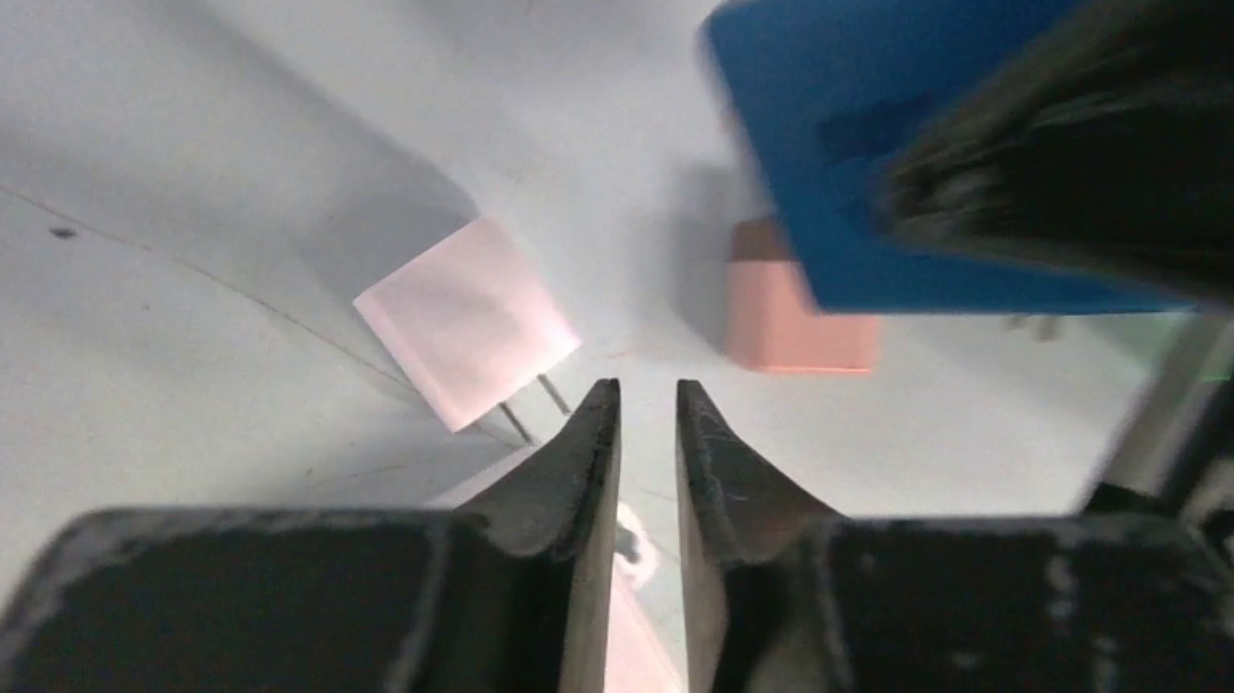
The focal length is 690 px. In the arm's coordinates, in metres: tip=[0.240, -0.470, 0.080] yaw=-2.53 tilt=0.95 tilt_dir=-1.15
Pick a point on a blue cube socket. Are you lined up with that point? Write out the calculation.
Blue cube socket: at (890, 15)
Spot straight below the gripper: (600, 378)
Error right in the picture ≈ 0.016 m
Error up in the picture ≈ 0.054 m
Picture right, in the arm's axes = (cos(yaw), sin(yaw)) = (cos(-2.53), sin(-2.53)) = (-0.819, -0.574)
Picture up, in the arm's axes = (-sin(yaw), cos(yaw)) = (0.574, -0.819)
Move = error right × picture right + error up × picture up = 0.016 × (-0.819, -0.574) + 0.054 × (0.574, -0.819) = (0.018, -0.053) m
Target = tip + move = (0.240, -0.470) + (0.018, -0.053) = (0.258, -0.523) m
Distance to move = √(0.018² + (-0.053)²) = 0.056 m
Lined up (within 0.02 m)? 0.056 ≥ 0.02, so no
